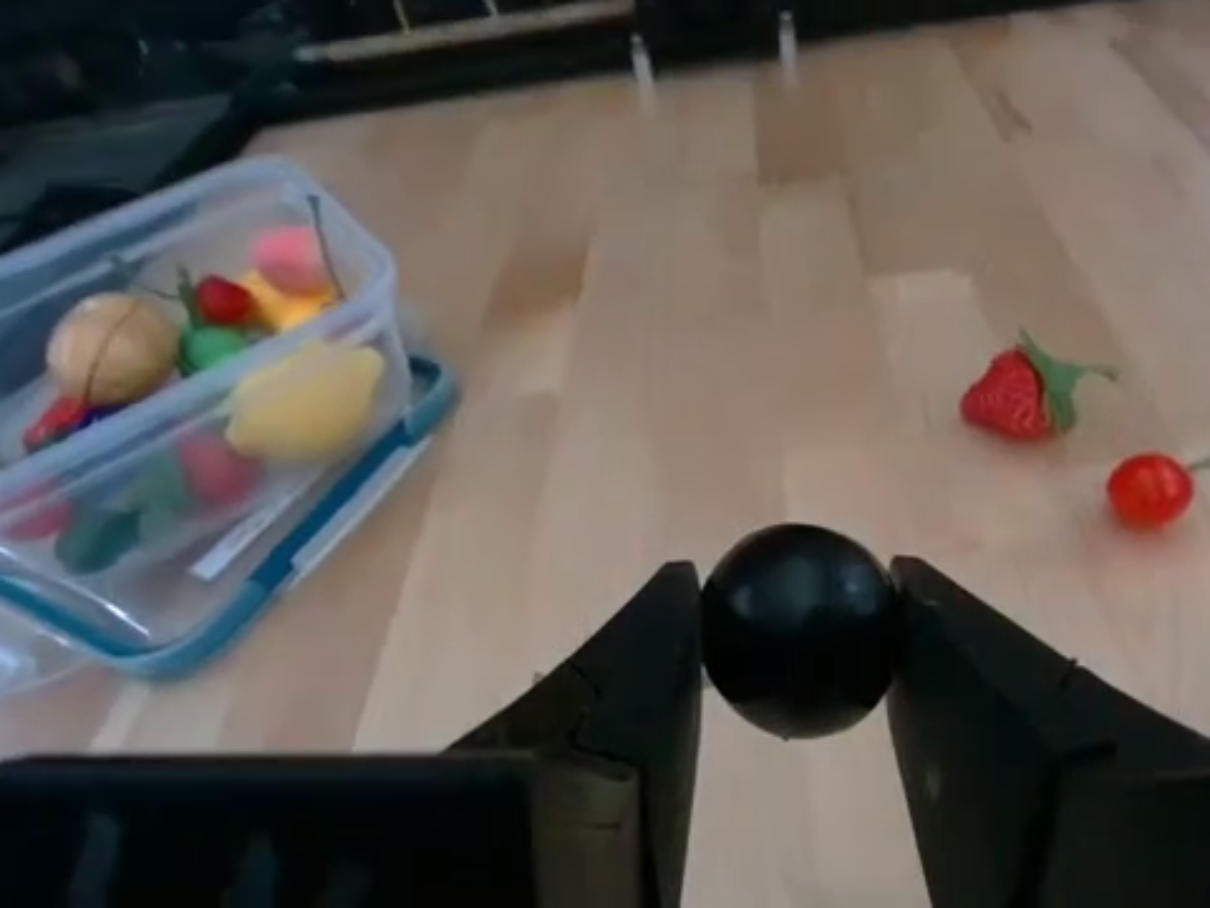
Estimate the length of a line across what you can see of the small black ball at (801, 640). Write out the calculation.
Physical size ≈ 2.4 cm
Endpoints: (801, 525), (801, 737)
Size in pixels = 737 − 525 = 212 px
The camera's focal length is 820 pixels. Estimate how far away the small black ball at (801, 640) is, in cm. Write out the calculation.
Depth = focal length × physical size / size in pixels = 820 × 2.4 / 212 = 9.3 cm
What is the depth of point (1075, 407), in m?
0.298
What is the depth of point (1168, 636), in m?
0.235
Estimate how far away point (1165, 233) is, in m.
0.372
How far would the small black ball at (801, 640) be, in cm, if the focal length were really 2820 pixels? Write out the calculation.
Depth = focal length × physical size / size in pixels = 2820 × 2.4 / 212 = 31.9 cm
